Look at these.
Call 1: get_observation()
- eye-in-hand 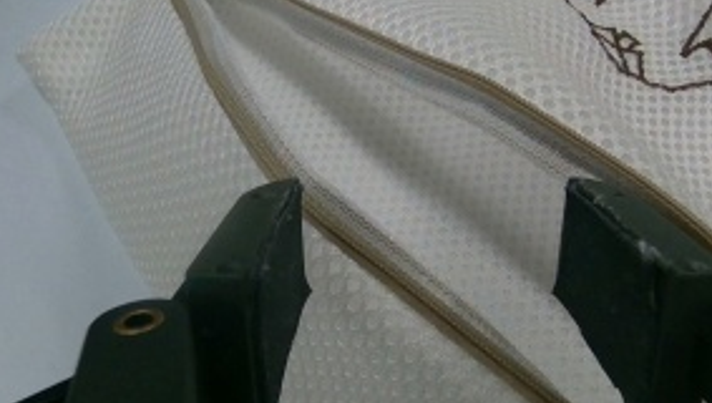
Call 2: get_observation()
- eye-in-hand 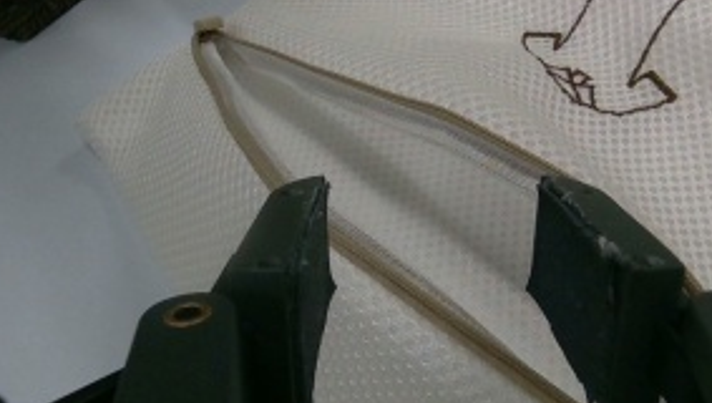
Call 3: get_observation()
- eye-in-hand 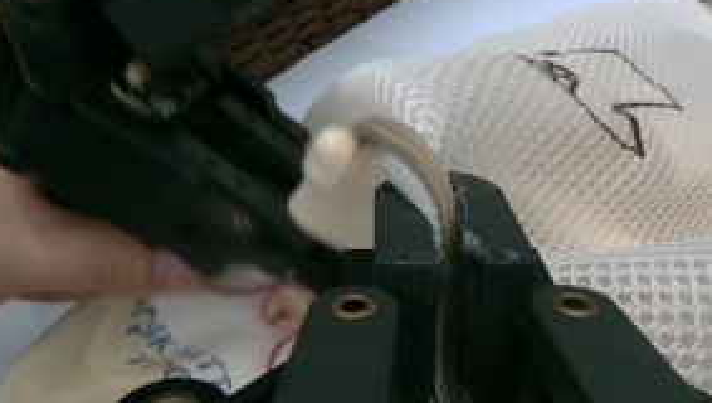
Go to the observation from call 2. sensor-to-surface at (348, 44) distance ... 204 millimetres
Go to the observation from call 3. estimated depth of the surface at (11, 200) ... 159 millimetres
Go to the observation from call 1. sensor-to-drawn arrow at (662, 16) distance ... 166 millimetres
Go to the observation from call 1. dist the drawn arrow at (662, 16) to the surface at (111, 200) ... 182 millimetres
